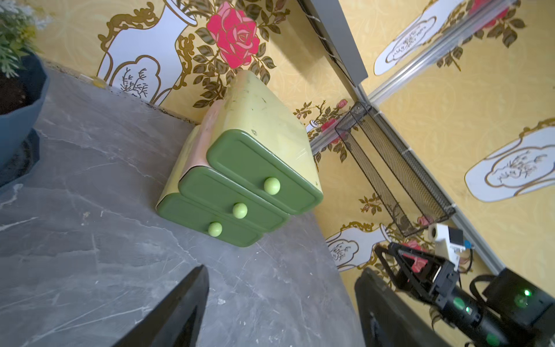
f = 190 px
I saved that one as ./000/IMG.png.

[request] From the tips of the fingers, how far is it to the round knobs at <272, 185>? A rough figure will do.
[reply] 0.18 m
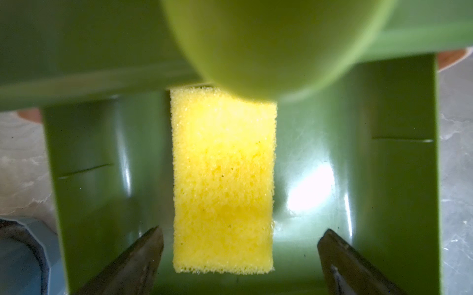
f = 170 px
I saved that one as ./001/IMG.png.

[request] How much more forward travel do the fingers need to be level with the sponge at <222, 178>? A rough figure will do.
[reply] 0.02 m
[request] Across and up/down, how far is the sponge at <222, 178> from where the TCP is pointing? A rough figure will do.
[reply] left by 0.01 m, up by 0.02 m
